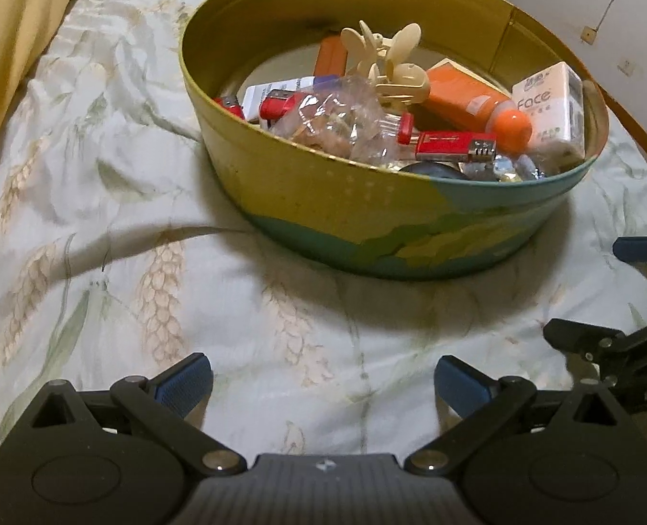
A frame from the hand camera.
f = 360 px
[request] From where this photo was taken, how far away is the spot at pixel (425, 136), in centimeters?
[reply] 19 cm
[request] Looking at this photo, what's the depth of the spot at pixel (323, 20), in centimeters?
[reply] 28 cm
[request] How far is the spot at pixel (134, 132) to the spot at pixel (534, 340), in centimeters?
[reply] 29 cm
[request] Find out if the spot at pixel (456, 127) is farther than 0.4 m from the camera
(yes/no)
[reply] no
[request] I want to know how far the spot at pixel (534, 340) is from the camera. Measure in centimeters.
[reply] 17 cm
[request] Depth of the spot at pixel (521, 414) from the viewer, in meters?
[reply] 0.07 m
